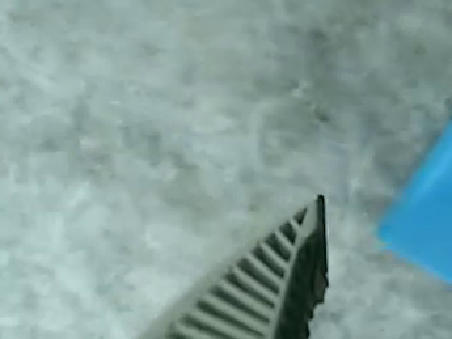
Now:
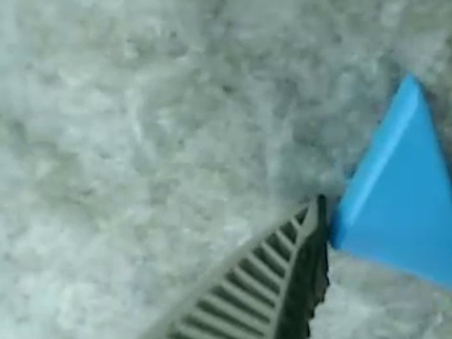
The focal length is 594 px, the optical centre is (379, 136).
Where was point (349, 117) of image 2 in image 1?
[417, 146]
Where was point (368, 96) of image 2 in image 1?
[433, 130]
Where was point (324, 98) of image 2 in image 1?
[399, 130]
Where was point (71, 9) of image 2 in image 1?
[215, 50]
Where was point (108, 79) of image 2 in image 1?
[233, 105]
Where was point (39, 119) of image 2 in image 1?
[174, 135]
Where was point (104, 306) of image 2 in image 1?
hidden
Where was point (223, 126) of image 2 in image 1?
[317, 148]
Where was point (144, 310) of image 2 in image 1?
hidden
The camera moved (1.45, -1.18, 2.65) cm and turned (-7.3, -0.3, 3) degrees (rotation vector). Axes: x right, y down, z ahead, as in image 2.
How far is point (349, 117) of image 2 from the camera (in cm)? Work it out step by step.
In image 1: (417, 146)
Lens distortion: small
Corrected for the turn = (417, 146) rotated by (7.3, 0.3, -3) degrees = (419, 68)
Parallax in x = 419 - 349 = 70 px
Pixels from centre = 419 - 379 = 40 px
Depth = (focal length * move right - pixels from centre * move ahead) / parallax = (594 * 1.45 - 40 * 2.65) / 70 = (861.3 - 106) / 70 = 755.3 / 70 = 10.8 cm
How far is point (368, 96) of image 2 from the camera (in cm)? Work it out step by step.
In image 1: (433, 130)
Lens distortion: small
Corrected for the turn = (433, 130) rotated by (7.3, 0.3, -3) degrees = (434, 51)
Parallax in x = 434 - 368 = 66 px
Pixels from centre = 434 - 379 = 55 px
Depth = (focal length * move right - pixels from centre * move ahead) / parallax = (594 * 1.45 - 55 * 2.65) / 66 = (861.3 - 145.75) / 66 = 715.55 / 66 = 10.8 cm
